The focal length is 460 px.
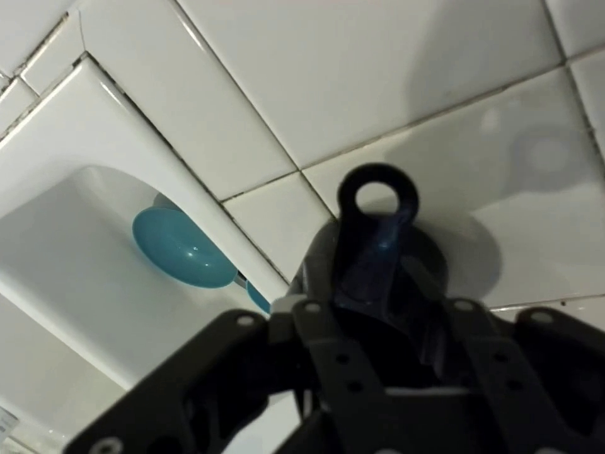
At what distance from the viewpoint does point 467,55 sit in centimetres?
16.1

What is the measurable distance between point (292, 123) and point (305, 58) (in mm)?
31

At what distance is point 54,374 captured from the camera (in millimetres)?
912

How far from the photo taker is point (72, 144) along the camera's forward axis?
259mm

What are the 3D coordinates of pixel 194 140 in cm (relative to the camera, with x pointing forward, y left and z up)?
(23.0, 5.4, 4.4)

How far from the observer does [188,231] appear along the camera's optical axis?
593mm

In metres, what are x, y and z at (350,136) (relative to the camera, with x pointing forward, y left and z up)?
(0.199, -0.020, 0.039)

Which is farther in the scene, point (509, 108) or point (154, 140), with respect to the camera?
point (154, 140)

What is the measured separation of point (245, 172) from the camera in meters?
0.23

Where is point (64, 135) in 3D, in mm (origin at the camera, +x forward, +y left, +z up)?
(256, 135, 52)

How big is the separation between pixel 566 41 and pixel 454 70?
3.4cm

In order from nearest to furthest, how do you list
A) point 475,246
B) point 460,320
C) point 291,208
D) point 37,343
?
point 460,320
point 475,246
point 291,208
point 37,343

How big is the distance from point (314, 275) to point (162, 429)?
76 mm

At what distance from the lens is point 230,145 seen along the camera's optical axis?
0.739ft

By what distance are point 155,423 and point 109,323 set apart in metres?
0.57

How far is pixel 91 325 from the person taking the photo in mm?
583

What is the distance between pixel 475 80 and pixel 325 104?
5.7cm

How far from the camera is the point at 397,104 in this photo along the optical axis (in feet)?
0.60

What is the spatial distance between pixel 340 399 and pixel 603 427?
0.224 ft

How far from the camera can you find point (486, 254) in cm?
22.0

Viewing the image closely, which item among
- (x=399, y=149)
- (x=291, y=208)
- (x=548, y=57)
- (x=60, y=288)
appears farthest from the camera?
(x=60, y=288)

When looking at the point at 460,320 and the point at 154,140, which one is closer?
the point at 460,320
